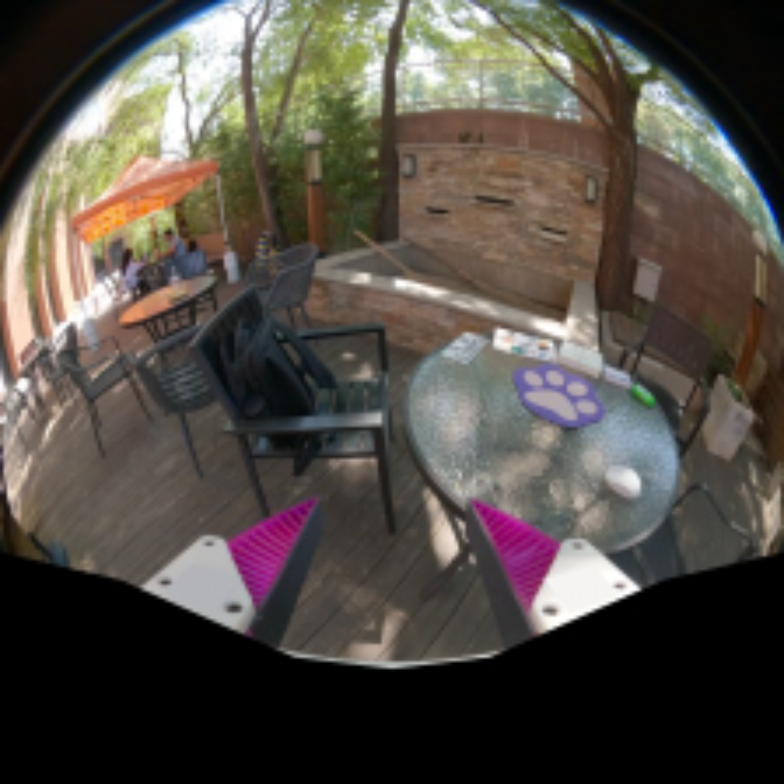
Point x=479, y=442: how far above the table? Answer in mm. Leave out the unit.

0

